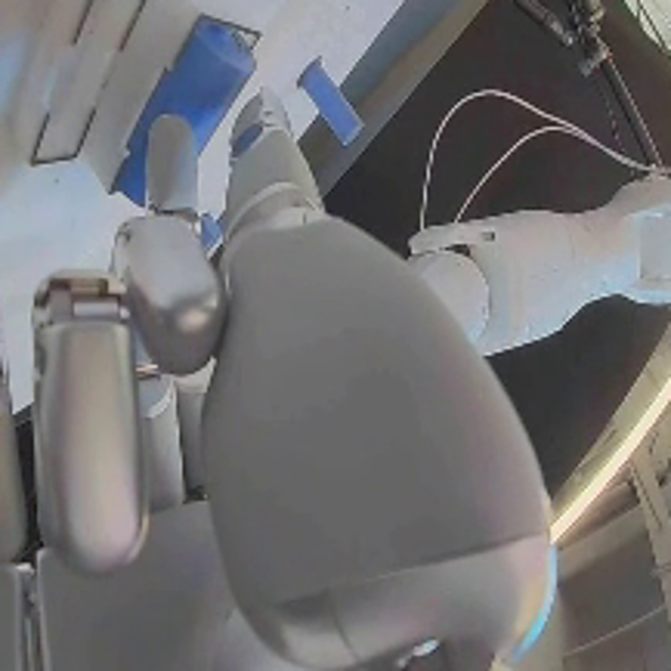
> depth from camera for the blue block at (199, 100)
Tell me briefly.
The camera sees the blue block at (199, 100) at a depth of 11.8 cm.
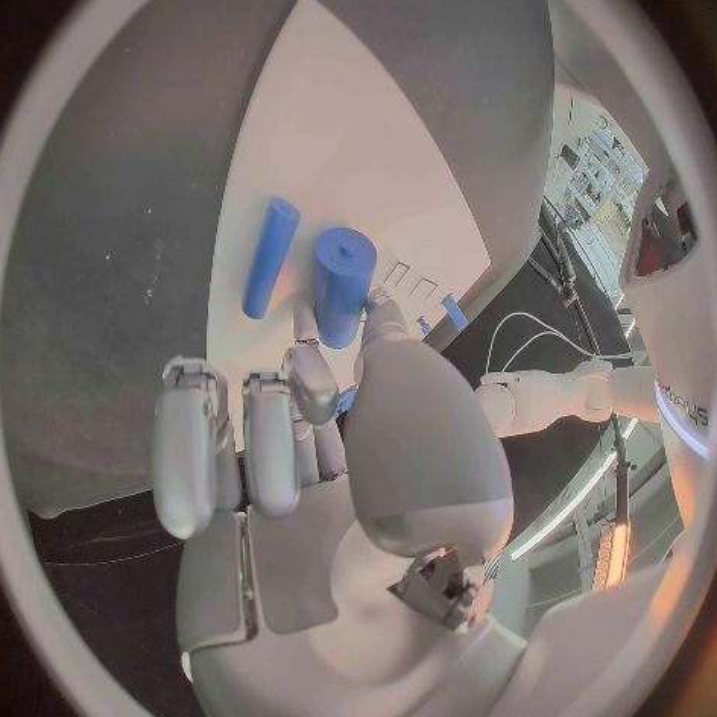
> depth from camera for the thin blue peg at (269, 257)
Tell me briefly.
The camera sees the thin blue peg at (269, 257) at a depth of 8.0 cm.
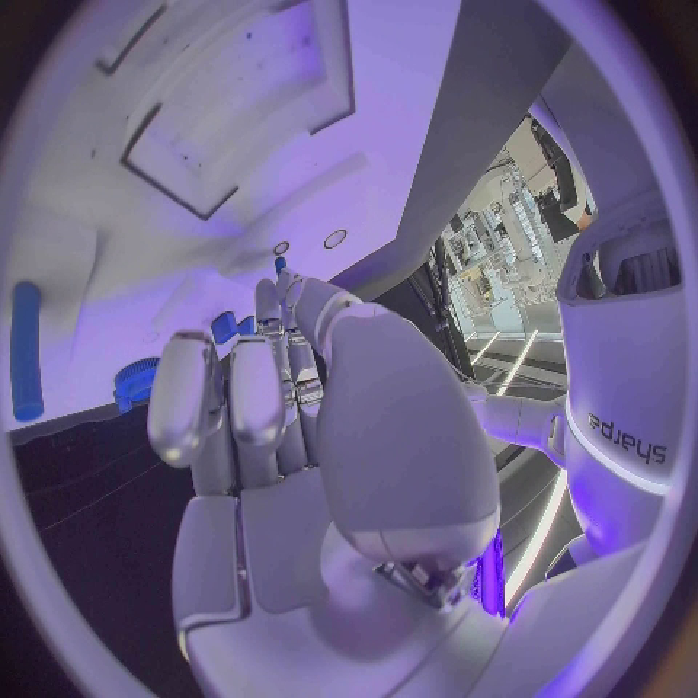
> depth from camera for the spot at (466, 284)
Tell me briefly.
The camera sees the spot at (466, 284) at a depth of 271.9 cm.
